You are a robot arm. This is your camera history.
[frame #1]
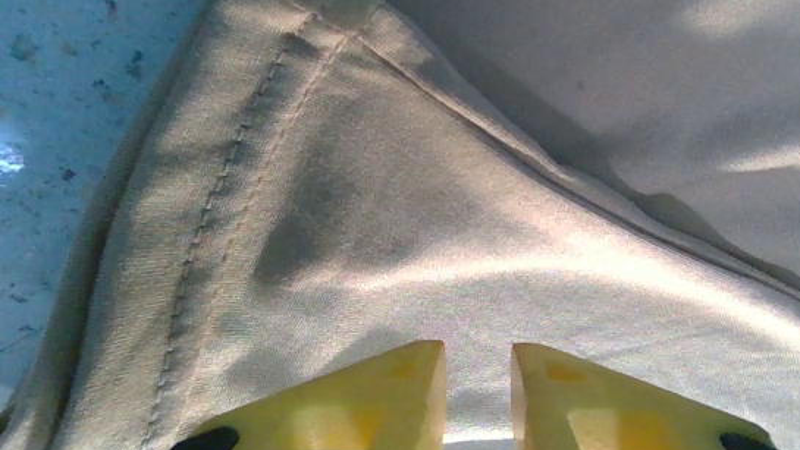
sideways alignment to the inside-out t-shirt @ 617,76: Right: 2.7 cm
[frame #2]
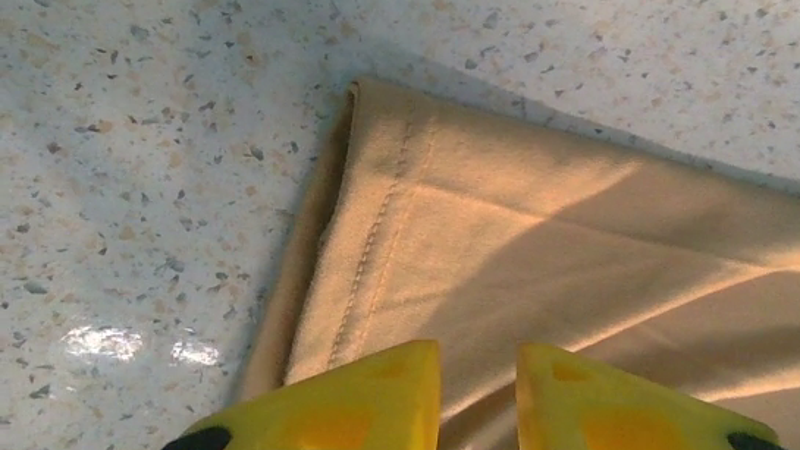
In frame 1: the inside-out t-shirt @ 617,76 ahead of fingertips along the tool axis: 4.1 cm
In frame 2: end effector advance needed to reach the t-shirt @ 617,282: 6.4 cm
